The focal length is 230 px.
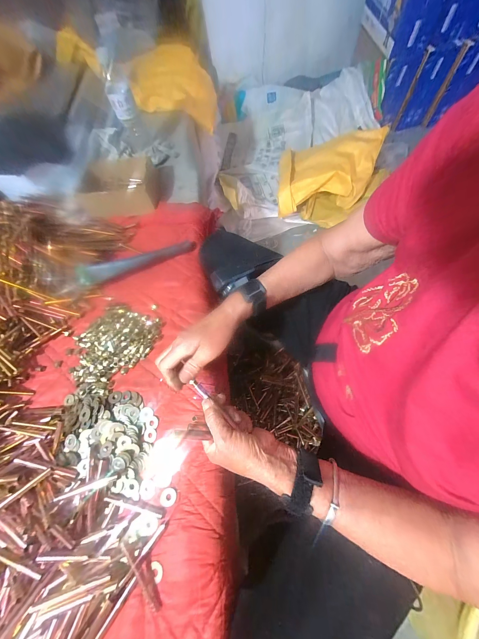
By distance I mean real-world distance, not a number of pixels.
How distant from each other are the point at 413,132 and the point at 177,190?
1424mm

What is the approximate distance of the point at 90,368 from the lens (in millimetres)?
427

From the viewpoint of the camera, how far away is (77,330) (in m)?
0.49

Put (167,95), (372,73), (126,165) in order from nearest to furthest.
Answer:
1. (126,165)
2. (167,95)
3. (372,73)

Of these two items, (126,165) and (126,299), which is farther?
(126,165)

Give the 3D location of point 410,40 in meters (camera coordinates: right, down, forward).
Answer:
(0.750, -1.224, 1.006)

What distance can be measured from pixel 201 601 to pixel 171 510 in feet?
0.33

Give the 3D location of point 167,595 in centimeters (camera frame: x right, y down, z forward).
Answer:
(-9.2, 35.0, 29.1)

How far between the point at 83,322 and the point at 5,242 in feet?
0.70

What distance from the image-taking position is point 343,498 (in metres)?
0.25

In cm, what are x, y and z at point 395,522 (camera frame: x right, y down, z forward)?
(16.0, 20.7, 23.5)

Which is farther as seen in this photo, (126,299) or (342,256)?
(126,299)

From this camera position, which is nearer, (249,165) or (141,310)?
(141,310)

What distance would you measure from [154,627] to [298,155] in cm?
146.5

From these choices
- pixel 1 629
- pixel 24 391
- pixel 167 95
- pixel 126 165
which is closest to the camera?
pixel 1 629

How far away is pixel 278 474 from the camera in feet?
0.87

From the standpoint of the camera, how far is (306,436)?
634 mm

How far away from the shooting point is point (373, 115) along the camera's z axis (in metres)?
1.23

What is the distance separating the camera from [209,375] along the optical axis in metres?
0.41

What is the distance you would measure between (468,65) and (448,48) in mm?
148

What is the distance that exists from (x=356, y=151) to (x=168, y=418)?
1.18 metres

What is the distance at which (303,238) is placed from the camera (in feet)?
3.51

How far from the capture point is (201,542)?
30.9 centimetres
